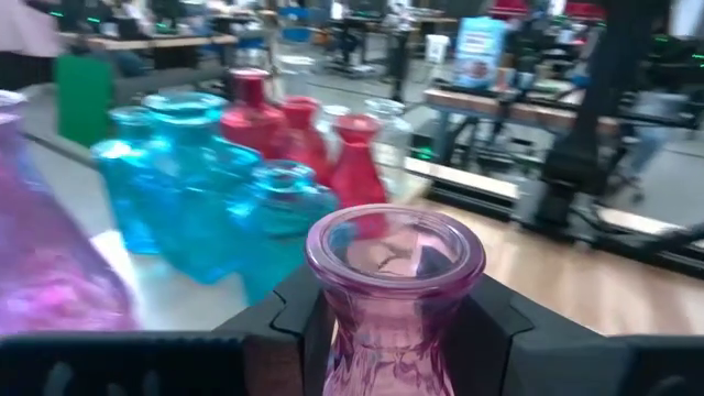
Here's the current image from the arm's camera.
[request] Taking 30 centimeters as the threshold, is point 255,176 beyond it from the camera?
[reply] no
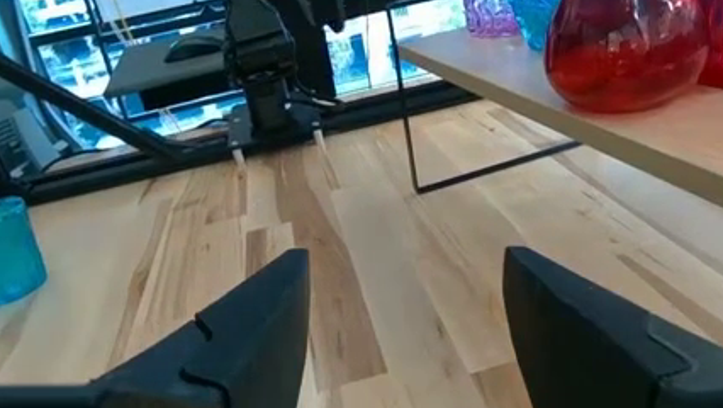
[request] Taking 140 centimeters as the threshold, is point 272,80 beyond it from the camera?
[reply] no
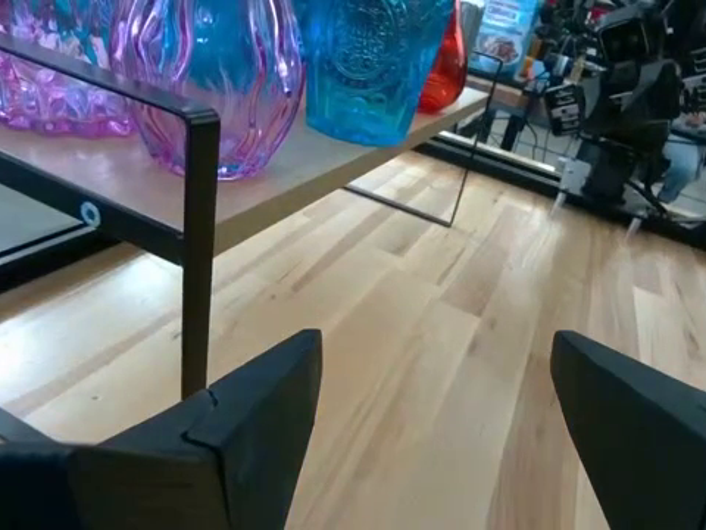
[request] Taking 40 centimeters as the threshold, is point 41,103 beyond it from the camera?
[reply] no
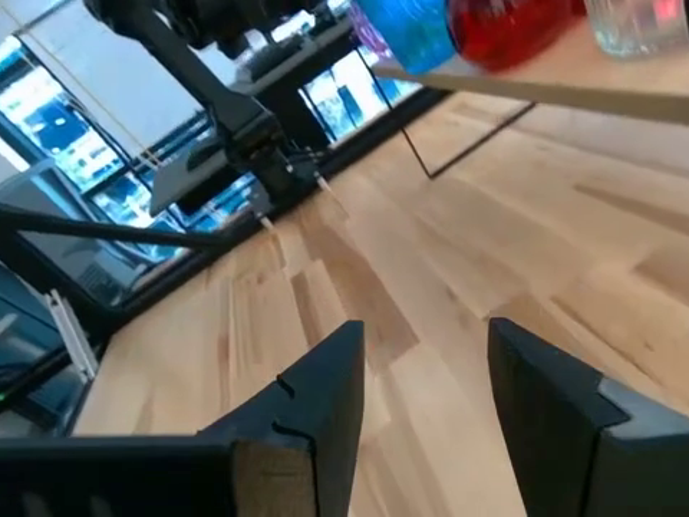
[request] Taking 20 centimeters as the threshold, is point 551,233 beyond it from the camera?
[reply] yes
